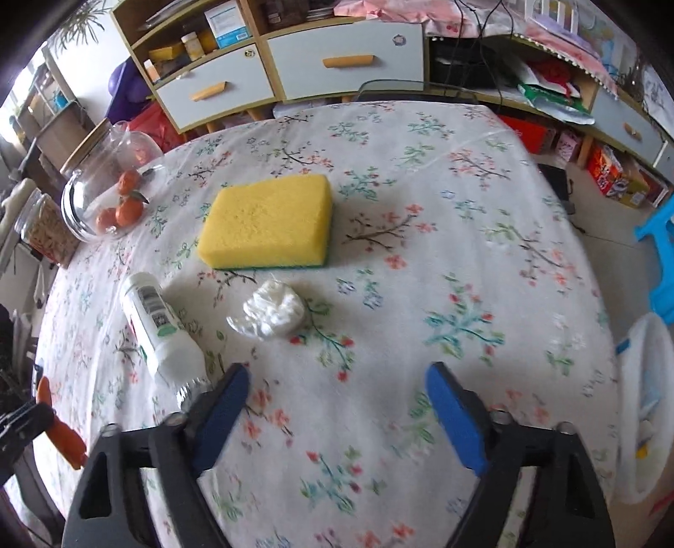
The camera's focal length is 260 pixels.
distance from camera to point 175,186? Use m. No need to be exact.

I'd estimate 0.24 m.

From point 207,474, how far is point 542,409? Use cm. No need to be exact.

Estimated: 20 cm.

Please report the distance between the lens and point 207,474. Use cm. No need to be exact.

Close to 12 cm.

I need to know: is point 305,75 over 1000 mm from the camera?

No

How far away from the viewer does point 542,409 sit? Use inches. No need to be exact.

Its depth is about 4 in.

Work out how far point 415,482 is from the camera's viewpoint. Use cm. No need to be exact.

Around 10 cm.

